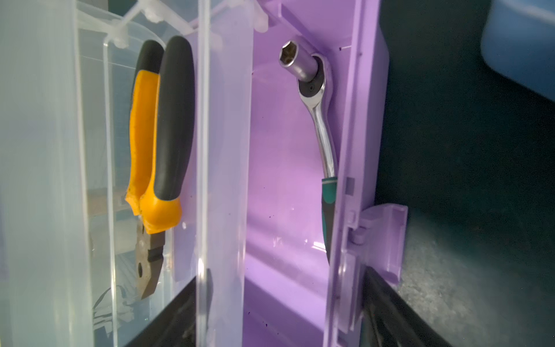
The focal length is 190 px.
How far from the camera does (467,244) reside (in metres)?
0.11

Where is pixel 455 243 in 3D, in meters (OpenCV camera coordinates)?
(0.106, 0.041, 0.117)

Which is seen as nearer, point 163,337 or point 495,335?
point 163,337

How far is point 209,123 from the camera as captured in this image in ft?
0.25

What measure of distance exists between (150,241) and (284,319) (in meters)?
0.14

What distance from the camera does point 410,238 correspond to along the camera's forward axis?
130mm

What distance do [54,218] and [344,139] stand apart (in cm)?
16.3

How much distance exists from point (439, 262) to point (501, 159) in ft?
0.21

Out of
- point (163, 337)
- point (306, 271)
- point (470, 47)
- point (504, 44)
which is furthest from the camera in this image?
point (306, 271)

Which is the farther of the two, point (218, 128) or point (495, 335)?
point (495, 335)

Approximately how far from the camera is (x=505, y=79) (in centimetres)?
10.2

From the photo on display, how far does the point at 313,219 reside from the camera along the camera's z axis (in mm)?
165

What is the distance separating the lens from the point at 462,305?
116mm

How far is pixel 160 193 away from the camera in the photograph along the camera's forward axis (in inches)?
4.51

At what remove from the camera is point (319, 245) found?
0.535ft

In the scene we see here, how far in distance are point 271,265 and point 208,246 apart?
130 mm

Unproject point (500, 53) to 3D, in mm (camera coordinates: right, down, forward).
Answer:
(106, -53, 93)

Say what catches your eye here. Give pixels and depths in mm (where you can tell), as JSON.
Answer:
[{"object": "latch", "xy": [382, 240]}, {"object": "ratchet wrench", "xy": [318, 120], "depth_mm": 139}]
